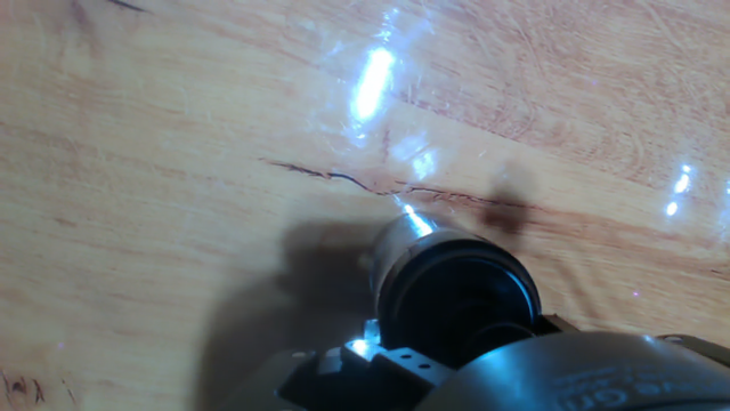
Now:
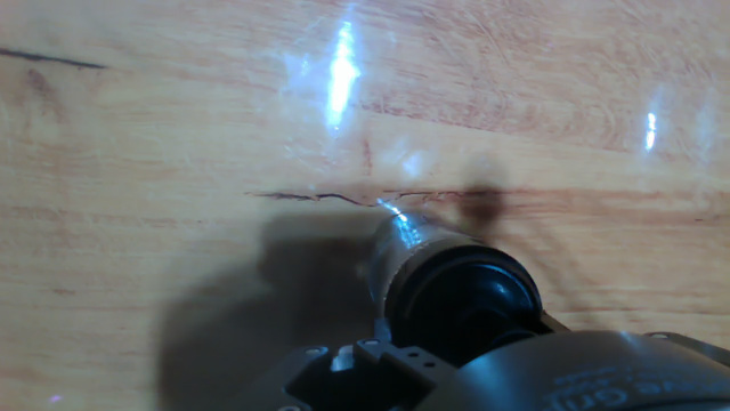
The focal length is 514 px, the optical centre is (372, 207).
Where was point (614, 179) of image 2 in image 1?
[633, 212]
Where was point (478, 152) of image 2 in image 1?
[498, 159]
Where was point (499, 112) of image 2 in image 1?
[526, 123]
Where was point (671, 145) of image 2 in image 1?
[698, 189]
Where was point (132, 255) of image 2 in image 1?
[138, 199]
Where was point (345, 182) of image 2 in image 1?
[358, 165]
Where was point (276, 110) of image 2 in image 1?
[303, 81]
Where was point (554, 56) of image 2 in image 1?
[593, 76]
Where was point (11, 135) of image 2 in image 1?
[45, 61]
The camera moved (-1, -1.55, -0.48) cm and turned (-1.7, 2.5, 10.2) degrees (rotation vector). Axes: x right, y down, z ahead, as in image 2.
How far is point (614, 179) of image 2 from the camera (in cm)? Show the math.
Same point in image 1: (633, 212)
Lens distortion: small
Without the rotation = (633, 212) rotated by (1.7, -2.5, -10.2) degrees = (601, 153)
Parallax in y = 153 − 179 = -26 px
Pixels from centre = 153 − 207 = -54 px
Depth = (focal length × move down − pixels from centre × move ahead) / parallax = (514 × (-1.55) − (-54) × (-0.48)) / (-26) = (-796.7 − 25.92) / (-26) = -822.62 / (-26) = 31.6 cm
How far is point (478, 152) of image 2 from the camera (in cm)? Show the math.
Same point in image 1: (498, 159)
Lens distortion: small
Without the rotation = (498, 159) rotated by (1.7, -2.5, -10.2) degrees = (463, 125)
Parallax in y = 125 − 152 = -27 px
Pixels from centre = 125 − 207 = -82 px
Depth = (focal length × move down − pixels from centre × move ahead) / parallax = (514 × (-1.55) − (-82) × (-0.48)) / (-27) = (-796.7 − 39.36) / (-27) = -836.06 / (-27) = 31.0 cm
